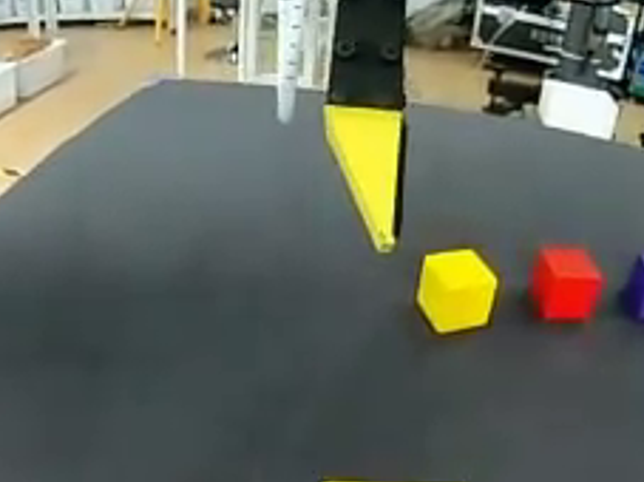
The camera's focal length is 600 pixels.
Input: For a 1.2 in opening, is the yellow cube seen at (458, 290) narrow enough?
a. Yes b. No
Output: b
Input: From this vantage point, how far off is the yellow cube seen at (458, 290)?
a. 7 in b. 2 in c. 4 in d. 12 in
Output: d
